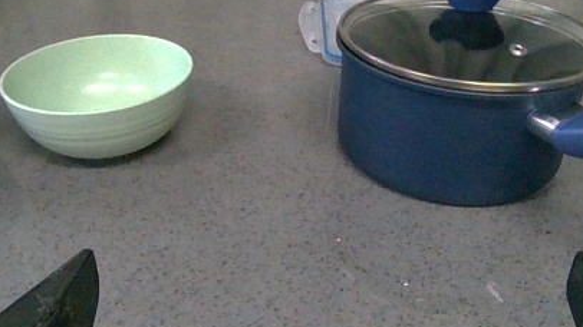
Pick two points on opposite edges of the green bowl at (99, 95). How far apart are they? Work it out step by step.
Physical span ≈ 12.2 cm
Edges: (2, 96), (185, 96)
Apparent span = 185 - 2 = 183 px
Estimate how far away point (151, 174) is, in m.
0.390
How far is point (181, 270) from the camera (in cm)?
31.1
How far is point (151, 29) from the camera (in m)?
0.642
